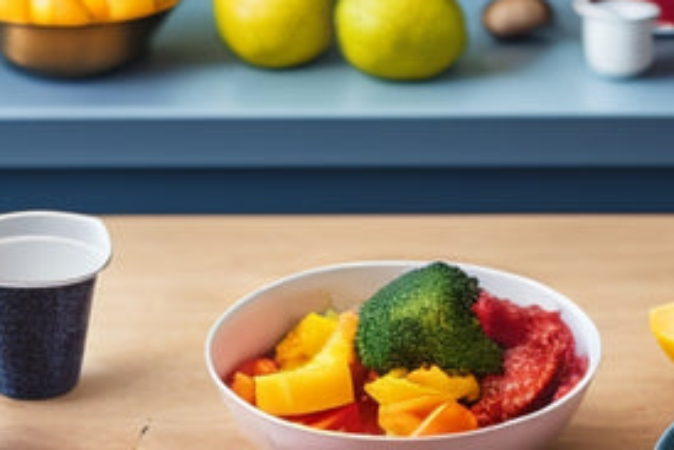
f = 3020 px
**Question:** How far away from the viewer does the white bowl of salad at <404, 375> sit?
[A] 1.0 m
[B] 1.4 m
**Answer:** B

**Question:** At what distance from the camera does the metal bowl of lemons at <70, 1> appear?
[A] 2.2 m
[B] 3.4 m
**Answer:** A

